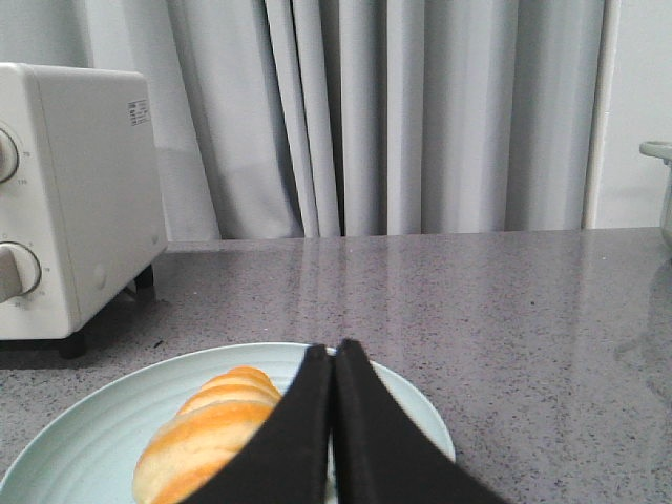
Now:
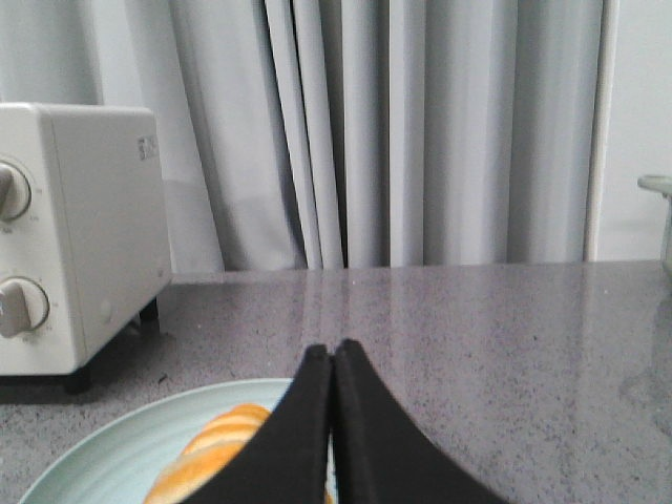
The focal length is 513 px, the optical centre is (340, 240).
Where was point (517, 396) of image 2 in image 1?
[513, 359]
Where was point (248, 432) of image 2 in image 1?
[243, 392]
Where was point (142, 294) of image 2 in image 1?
[136, 261]
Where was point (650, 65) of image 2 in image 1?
[654, 27]
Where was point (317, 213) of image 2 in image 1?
[314, 181]
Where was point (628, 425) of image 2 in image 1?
[624, 387]
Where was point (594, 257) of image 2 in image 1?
[593, 224]
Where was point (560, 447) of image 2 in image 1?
[556, 408]
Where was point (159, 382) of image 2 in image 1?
[155, 347]
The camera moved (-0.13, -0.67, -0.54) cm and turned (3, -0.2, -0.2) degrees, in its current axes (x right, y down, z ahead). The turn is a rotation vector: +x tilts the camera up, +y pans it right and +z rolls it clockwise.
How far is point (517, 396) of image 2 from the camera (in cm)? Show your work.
Same point in image 1: (513, 359)
Lens distortion: small
Without the rotation = (513, 359) rotated by (-3, 0.2, 0.2) degrees = (517, 388)
Parallax in y = 388 - 396 = -8 px, too small to triangulate
Estimated depth ≈ 35.9 cm
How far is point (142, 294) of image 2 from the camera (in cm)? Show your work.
Same point in image 1: (136, 261)
Lens distortion: small
Without the rotation = (136, 261) rotated by (-3, 0.2, 0.2) degrees = (137, 287)
Parallax in y = 287 - 294 = -7 px, too small to triangulate
Estimated depth ≈ 45.8 cm
